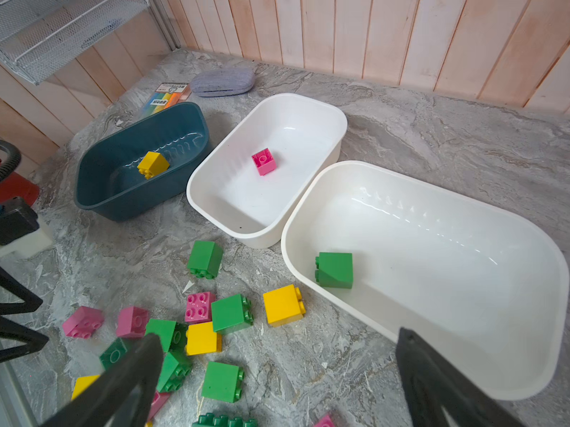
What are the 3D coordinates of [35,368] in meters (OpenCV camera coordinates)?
(-0.348, 0.204, 0.320)

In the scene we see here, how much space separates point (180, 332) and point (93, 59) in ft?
2.45

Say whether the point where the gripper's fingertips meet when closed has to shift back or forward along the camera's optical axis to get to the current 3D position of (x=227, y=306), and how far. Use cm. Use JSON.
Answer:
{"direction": "forward", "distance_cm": 19.0}

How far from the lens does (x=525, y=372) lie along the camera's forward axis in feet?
0.63

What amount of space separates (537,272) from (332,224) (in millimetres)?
204

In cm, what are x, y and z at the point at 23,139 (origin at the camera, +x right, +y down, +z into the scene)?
(-66.4, -17.7, 57.3)

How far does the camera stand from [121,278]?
0.37 m

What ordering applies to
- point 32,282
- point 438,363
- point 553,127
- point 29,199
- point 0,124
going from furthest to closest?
1. point 0,124
2. point 29,199
3. point 32,282
4. point 553,127
5. point 438,363

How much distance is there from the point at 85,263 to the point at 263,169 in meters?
0.34

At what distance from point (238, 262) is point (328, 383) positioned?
176 millimetres

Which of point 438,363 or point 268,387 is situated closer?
point 438,363

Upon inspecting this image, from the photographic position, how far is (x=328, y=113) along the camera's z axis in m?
0.38

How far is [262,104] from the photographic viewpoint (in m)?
0.40

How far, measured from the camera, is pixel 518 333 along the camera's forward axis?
22.8 centimetres

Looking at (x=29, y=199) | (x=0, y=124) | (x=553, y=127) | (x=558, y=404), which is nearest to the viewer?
(x=558, y=404)

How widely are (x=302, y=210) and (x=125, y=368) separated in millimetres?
242

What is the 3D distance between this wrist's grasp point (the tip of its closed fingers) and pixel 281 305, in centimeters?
18.7

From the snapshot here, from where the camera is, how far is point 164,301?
13.22 inches

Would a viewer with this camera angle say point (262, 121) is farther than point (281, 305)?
Yes

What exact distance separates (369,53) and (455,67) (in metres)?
0.15

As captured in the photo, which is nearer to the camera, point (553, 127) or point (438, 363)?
point (438, 363)

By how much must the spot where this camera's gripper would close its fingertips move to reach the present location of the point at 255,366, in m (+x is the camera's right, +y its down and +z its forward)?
(-0.030, 0.119, 0.184)

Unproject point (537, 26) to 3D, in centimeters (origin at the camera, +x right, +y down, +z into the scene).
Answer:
(35.0, -24.3, 34.2)

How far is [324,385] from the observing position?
0.26 meters

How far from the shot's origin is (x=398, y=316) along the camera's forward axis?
0.28 meters

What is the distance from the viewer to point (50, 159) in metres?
0.56

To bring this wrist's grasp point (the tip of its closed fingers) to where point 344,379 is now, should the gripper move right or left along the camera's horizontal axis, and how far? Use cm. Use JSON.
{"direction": "right", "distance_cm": 6.8}
